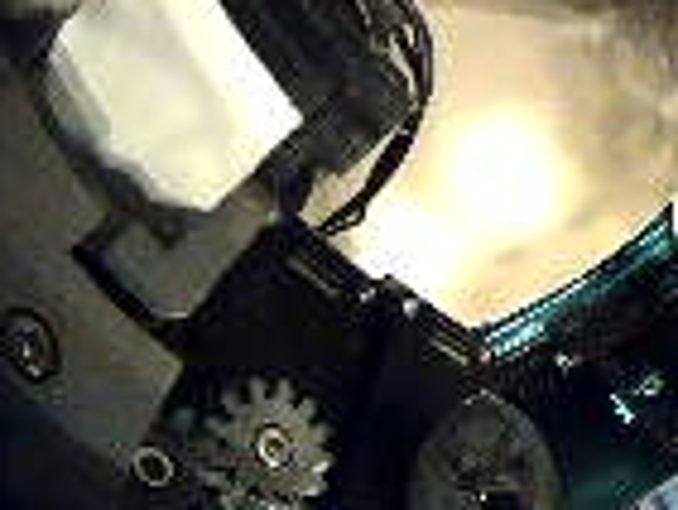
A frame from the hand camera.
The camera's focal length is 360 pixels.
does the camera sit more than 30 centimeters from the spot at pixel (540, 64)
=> no
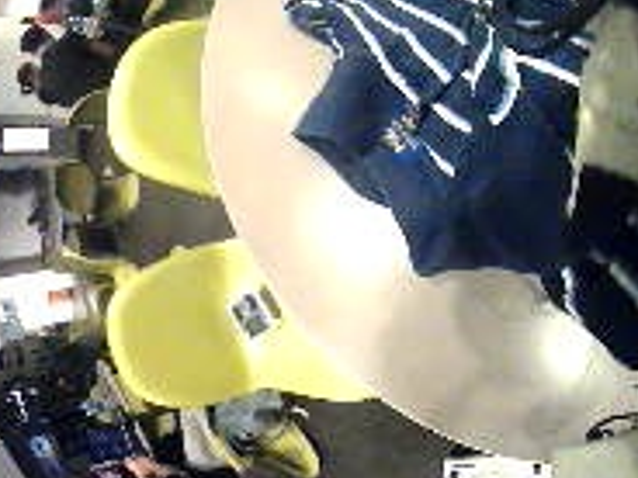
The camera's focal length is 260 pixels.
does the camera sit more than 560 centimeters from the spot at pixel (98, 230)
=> no
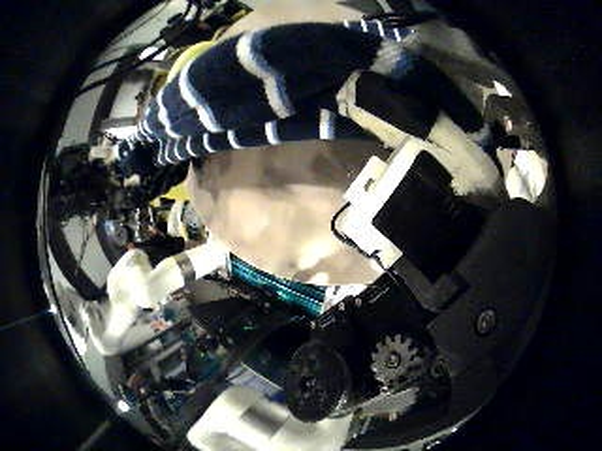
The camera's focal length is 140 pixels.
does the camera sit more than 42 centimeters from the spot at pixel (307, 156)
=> no
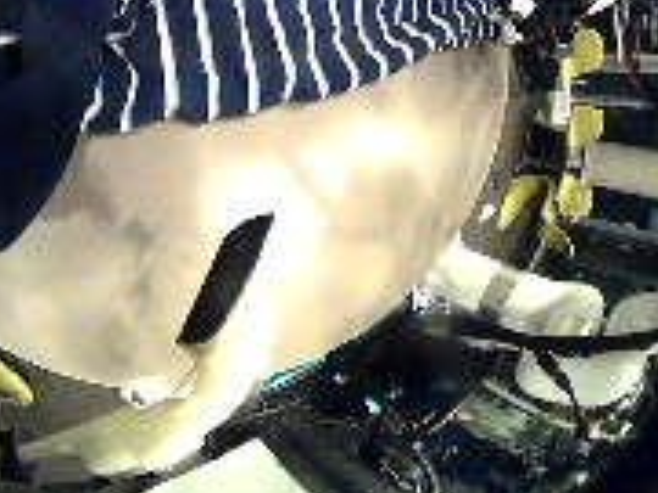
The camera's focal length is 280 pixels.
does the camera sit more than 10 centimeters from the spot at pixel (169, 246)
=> yes
